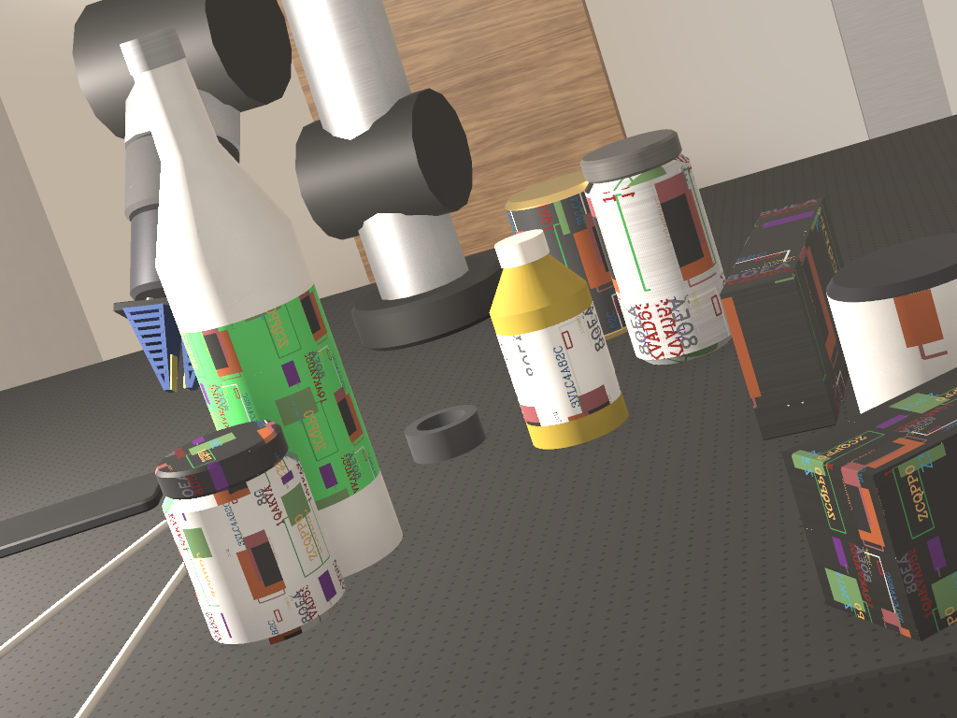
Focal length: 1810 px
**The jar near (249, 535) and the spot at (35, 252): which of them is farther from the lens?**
spot at (35, 252)

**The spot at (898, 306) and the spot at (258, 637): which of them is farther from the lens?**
spot at (258, 637)

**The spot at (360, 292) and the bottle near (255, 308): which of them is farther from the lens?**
spot at (360, 292)

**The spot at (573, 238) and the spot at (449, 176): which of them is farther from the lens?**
spot at (449, 176)

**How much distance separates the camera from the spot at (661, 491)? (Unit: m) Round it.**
0.94

